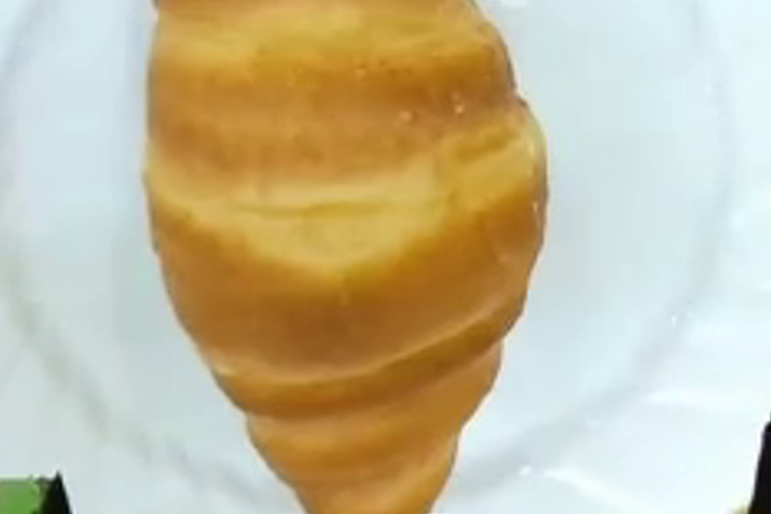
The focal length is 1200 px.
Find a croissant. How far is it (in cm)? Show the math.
Pixel: (350, 182)
Endpoints: (146, 168), (545, 168)
Size in the image = 545 - 146 = 399 px
Actual size ≈ 6.7 cm
Distance from the camera = focal length · actual size / size in the image = 1200 · 6.7 / 399 = 20.2 cm
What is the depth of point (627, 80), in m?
0.22
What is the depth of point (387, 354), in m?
0.20
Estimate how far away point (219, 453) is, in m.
0.24
